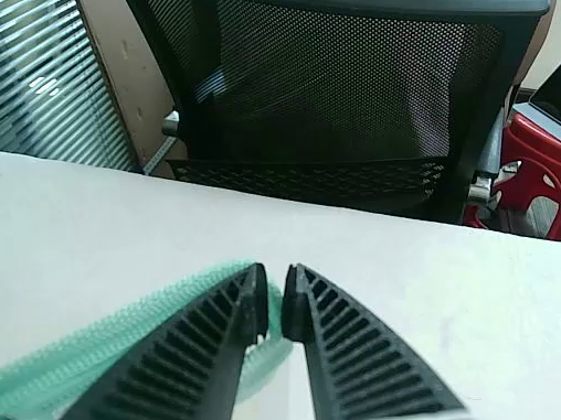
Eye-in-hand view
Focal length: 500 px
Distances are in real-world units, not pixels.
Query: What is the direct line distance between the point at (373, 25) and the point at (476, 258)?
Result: Around 26.7 cm, point to point.
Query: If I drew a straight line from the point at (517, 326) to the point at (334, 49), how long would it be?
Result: Roughly 34.8 cm.
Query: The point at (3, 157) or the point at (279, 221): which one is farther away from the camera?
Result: The point at (3, 157) is deeper.
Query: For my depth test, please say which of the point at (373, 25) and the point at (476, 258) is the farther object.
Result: The point at (373, 25) is further.
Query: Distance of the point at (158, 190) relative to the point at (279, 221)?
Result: roughly 11.2 cm
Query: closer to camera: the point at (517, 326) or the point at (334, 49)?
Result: It's the point at (517, 326).
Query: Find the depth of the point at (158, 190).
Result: Roughly 43.7 cm from the viewpoint.
